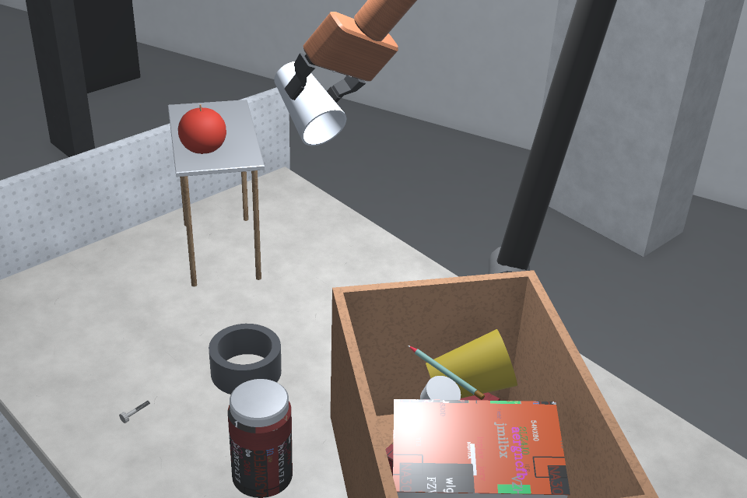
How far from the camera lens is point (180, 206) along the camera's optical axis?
1717 mm

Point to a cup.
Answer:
[479, 365]

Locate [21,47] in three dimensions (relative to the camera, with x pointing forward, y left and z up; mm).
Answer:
(4230, 1549, 888)

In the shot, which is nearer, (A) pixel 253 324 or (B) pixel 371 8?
(B) pixel 371 8

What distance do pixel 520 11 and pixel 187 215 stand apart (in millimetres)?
2218

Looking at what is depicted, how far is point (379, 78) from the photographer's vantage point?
12.453 feet

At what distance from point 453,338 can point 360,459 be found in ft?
0.833

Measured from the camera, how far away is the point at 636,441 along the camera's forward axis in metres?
1.289

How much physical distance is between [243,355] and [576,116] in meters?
0.579

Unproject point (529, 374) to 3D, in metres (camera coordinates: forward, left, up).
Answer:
(1.239, -0.201, -0.162)

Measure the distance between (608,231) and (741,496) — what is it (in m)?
1.977

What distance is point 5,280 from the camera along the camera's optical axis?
60.13 inches

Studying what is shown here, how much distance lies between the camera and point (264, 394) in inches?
44.88

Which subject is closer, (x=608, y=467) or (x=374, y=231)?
(x=608, y=467)

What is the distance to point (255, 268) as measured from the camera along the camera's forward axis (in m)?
1.543

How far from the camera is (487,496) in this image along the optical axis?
1.019 metres

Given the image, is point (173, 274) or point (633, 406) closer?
point (633, 406)

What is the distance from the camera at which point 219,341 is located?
1351 mm
